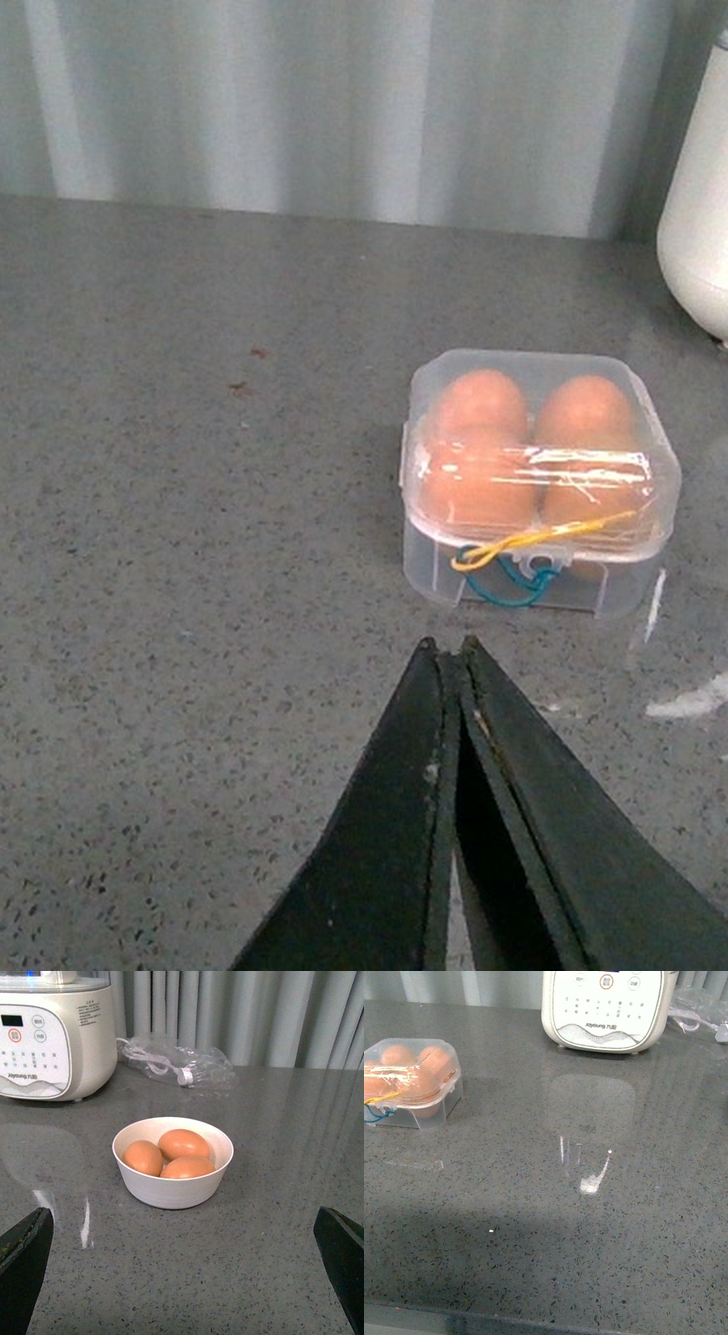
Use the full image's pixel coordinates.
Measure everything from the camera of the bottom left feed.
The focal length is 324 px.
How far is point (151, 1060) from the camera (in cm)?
66.5
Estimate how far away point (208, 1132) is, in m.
0.355
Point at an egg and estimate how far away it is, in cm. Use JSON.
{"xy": [184, 1144], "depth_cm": 34.2}
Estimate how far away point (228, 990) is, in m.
0.665
